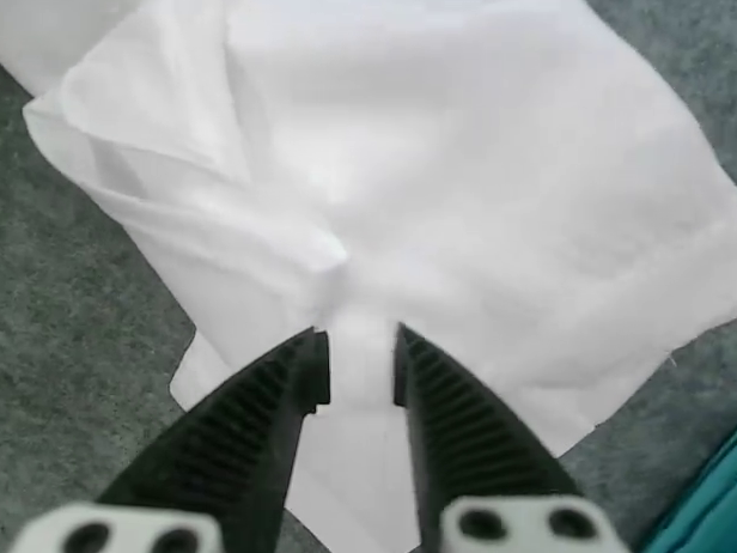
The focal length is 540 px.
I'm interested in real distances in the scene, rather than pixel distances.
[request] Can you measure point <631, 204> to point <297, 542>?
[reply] 16.4 centimetres
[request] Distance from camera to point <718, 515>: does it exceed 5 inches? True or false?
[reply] true
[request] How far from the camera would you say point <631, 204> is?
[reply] 15.4 centimetres
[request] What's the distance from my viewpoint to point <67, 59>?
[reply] 15.6 centimetres
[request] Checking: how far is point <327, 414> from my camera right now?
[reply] 19.0 centimetres
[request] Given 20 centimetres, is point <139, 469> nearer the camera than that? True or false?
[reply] true
